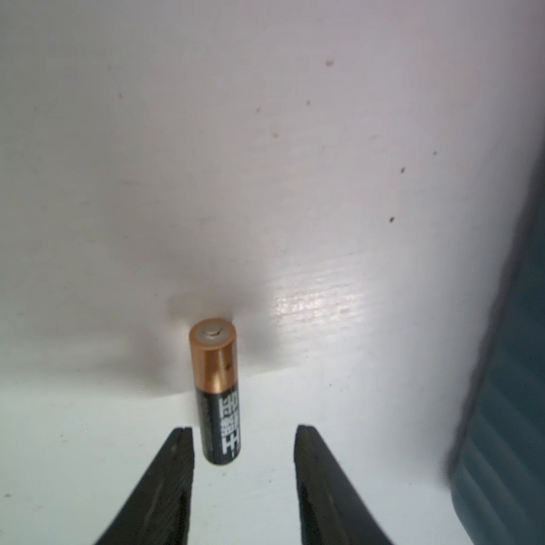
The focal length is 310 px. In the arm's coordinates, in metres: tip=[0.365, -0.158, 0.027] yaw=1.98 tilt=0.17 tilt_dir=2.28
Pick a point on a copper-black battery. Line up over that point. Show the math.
Copper-black battery: pixel (216, 377)
Going straight down, the gripper lands at: (245, 421)
Gap right in the image ≈ -0.009 m
Gap up in the image ≈ 0.022 m
Image right, in the arm's axes = (cos(yaw), sin(yaw)) = (cos(1.98), sin(1.98)) = (-0.398, 0.917)
Image up, in the arm's axes = (-sin(yaw), cos(yaw)) = (-0.917, -0.398)
Move = gap right * image right + gap up * image up = -0.009 * (-0.398, 0.917) + 0.022 * (-0.917, -0.398) = (-0.017, -0.017) m
New position = tip + move = (0.365, -0.158) + (-0.017, -0.017) = (0.348, -0.175) m
Distance to move = sqrt((-0.017)^2 + (-0.017)^2) = 0.024 m
Lined up before moving (within 0.02 m)? 0.024 >= 0.02, so no
